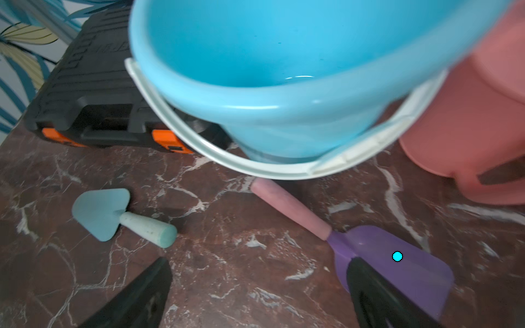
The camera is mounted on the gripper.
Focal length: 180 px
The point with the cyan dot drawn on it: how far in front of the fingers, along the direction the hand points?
About 62 mm.
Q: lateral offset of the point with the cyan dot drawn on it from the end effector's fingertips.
Right: 136 mm.
